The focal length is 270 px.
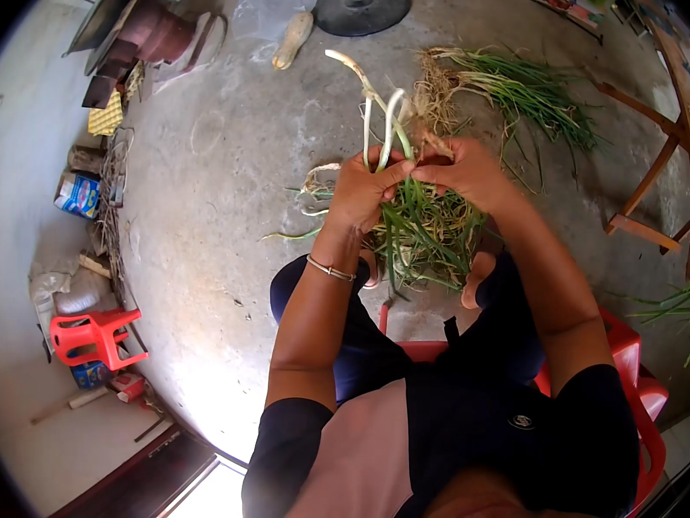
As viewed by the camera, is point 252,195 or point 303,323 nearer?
point 303,323

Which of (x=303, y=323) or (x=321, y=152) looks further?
(x=321, y=152)

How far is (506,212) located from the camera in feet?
0.801

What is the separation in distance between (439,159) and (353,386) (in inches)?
14.83

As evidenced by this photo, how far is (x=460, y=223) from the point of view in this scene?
0.720 m

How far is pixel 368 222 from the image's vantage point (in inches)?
12.38

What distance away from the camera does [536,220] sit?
23.6 cm

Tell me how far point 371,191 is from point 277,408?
0.277m

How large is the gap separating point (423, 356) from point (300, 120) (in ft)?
2.764

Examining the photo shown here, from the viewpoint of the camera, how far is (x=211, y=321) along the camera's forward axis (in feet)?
3.557

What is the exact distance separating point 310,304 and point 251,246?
2.385ft

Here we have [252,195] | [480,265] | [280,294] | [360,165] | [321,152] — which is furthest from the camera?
[252,195]

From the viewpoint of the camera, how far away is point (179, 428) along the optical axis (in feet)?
4.642

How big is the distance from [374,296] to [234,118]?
90.0cm

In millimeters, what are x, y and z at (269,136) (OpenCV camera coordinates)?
(-280, -451, 878)

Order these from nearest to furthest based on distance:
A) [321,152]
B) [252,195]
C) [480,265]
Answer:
[480,265] → [321,152] → [252,195]

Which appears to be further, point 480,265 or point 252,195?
point 252,195

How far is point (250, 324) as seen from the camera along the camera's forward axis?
3.334 ft

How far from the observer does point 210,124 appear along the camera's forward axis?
96.2cm

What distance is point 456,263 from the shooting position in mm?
764

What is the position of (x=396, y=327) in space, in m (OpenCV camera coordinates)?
(0.168, 0.225, 0.840)

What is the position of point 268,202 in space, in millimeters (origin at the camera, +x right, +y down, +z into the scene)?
(-278, -202, 917)

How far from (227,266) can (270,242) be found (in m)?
0.247
